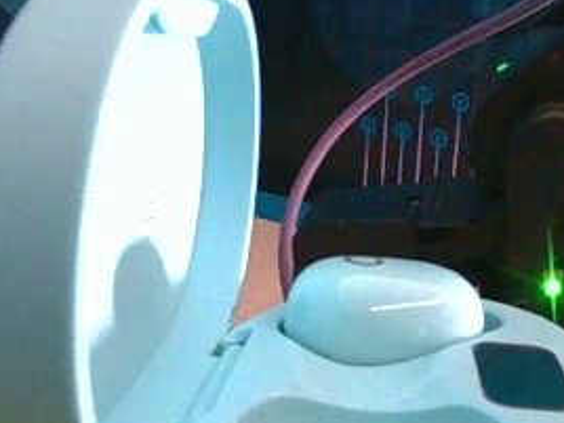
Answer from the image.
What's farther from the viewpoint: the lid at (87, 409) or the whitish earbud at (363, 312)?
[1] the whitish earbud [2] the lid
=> 1
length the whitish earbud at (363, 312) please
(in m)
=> 0.02m.
